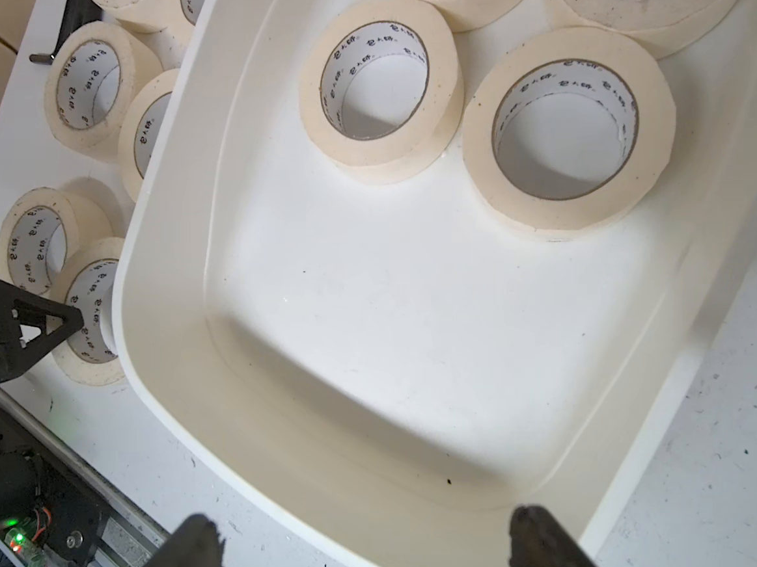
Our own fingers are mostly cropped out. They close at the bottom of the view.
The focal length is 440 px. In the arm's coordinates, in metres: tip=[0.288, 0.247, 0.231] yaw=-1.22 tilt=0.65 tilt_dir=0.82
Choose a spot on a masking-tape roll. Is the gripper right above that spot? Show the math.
Masking-tape roll: pixel (588, 62)
Going straight down, the gripper lands at: (465, 410)
Offset right in the image ≈ 0.078 m
Offset up in the image ≈ 0.198 m
Image right, in the arm's axes = (cos(yaw), sin(yaw)) = (cos(-1.22), sin(-1.22)) = (0.344, -0.939)
Image up, in the arm's axes = (-sin(yaw), cos(yaw)) = (0.939, 0.344)
Move = offset right · image right + offset up · image up = 0.078 · (0.344, -0.939) + 0.198 · (0.939, 0.344) = (0.213, -0.005) m
Target = tip + move = (0.288, 0.247) + (0.213, -0.005) = (0.501, 0.242) m
Distance to move = √(0.213² + (-0.005)²) = 0.213 m
Lined up (within 0.02 m)? 0.213 ≥ 0.02, so no
